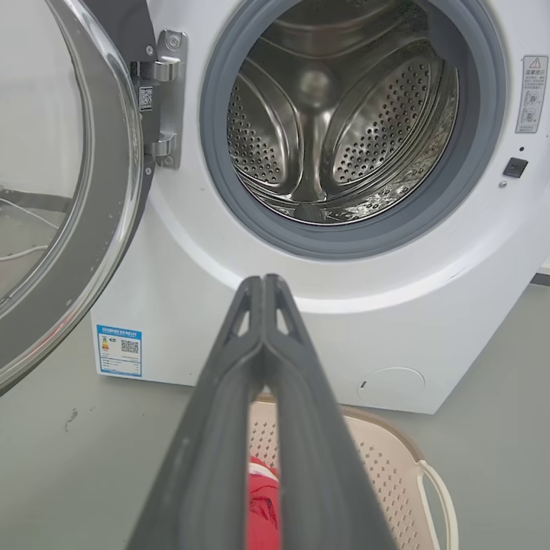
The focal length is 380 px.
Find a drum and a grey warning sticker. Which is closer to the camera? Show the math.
Drum: pixel (334, 122), depth ≈ 78.6 cm
Grey warning sticker: pixel (532, 92), depth ≈ 39.7 cm
Comparison: 39.7 < 78.6
Answer: grey warning sticker
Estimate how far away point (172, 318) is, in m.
0.556
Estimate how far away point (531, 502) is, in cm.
60.5
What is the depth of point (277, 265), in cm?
52.1
